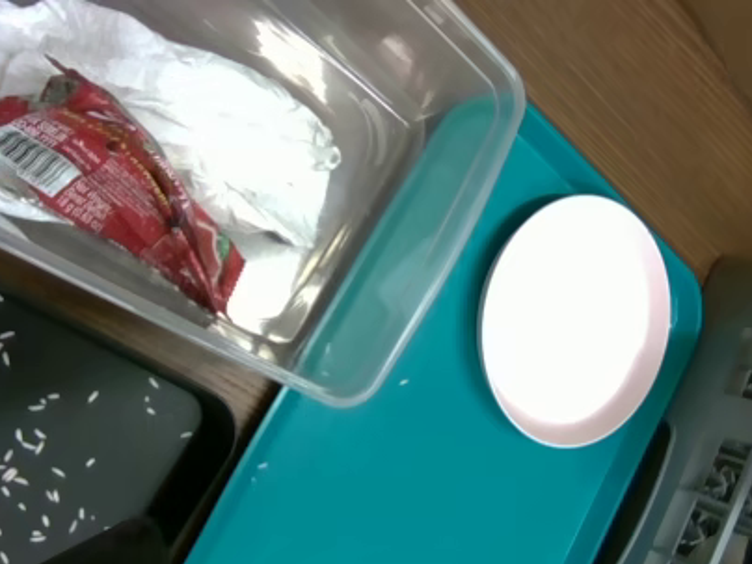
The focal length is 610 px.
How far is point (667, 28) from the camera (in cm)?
48.9
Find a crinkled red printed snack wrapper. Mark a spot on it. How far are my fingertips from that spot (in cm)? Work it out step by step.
Where the fingertips would meet: at (453, 551), depth: about 9.5 cm
Crinkled red printed snack wrapper: at (60, 146), depth: about 24.1 cm
Ahead = object depth - fingertip depth = 24.1 - 9.5 = 14.6 cm
Right of the fingertips: about -16.0 cm
Down from the fingertips: about -11.1 cm
Distance = sqrt(ahead^2 + right^2 + down^2) = sqrt(14.6^2 + (-16.0)^2 + (-11.1)^2) = 24.3 cm
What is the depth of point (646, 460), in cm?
51.1
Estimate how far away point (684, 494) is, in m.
0.482
